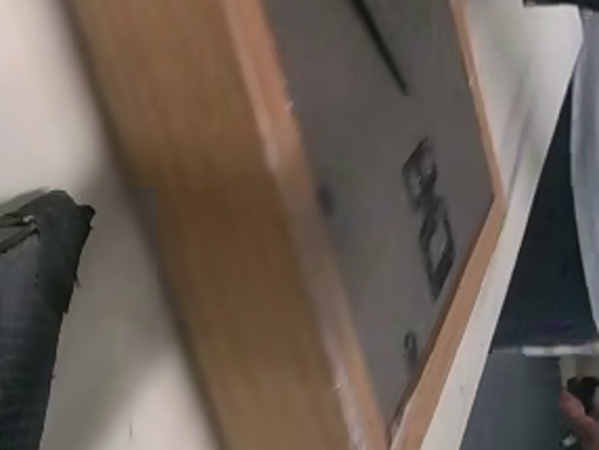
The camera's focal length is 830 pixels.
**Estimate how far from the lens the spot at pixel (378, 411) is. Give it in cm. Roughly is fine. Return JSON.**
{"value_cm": 12}

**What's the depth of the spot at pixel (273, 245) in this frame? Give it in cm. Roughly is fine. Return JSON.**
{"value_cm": 10}

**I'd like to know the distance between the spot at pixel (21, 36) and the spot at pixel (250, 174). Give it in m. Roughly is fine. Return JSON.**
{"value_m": 0.03}

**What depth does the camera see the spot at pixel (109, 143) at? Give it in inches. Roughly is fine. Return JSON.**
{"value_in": 4}

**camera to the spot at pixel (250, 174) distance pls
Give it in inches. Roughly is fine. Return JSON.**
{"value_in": 4}

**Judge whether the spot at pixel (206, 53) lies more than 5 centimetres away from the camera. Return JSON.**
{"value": true}

